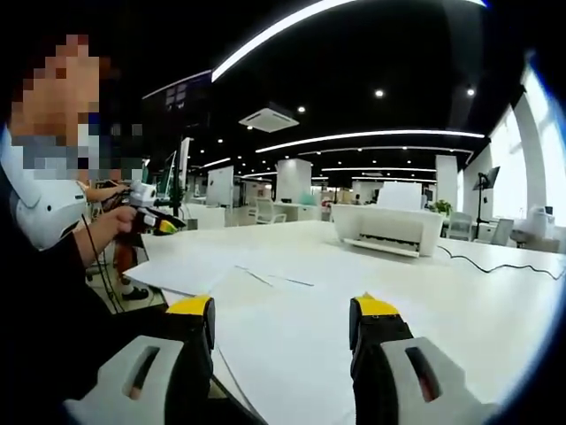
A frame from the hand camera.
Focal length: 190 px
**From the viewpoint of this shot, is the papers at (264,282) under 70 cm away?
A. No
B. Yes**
B

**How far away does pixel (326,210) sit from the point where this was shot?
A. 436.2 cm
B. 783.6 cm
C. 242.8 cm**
A

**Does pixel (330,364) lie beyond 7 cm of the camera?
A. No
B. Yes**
B

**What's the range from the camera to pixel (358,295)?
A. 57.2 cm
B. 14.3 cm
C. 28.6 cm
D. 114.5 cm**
C

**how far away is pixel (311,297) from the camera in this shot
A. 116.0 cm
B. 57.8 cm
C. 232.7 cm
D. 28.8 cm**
D

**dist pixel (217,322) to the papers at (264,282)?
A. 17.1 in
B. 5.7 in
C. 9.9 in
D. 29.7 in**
B

